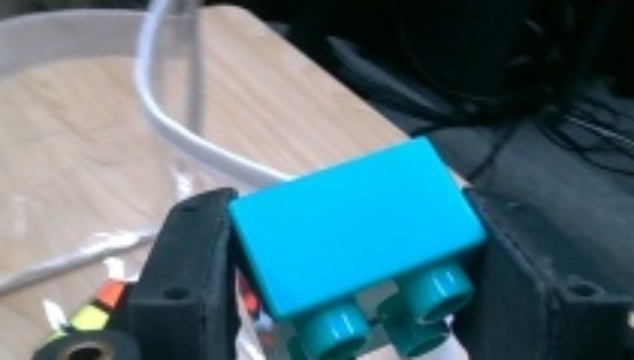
**Question:** I'm trying to tell which is farther from the camera, the turquoise brick at pixel (354, 237) or the spot at (357, 68).
**Answer:** the spot at (357, 68)

**Question:** Using depth, how far is the spot at (457, 307) from the turquoise brick at pixel (354, 237)?
**Answer:** 0.017 meters

**Question:** Tell me the distance from the camera to the spot at (212, 164).
**Answer:** 0.196 meters

**Question:** From this vantage point, how far off is the spot at (457, 307)?
**Answer:** 0.089 meters

**Question:** How far is the spot at (581, 4) from where the picture was taken?
**Answer:** 1.931 meters

**Question:** Estimate how far from the lens the spot at (378, 240) is.
**Answer:** 0.088 meters

**Question:** Could you work out the distance between the spot at (581, 4) and the spot at (357, 68)?
**Answer:** 0.671 meters

**Question:** Would you say the spot at (538, 77) is behind the spot at (104, 146), depth-wise, from the camera's view? (yes/no)
**Answer:** yes

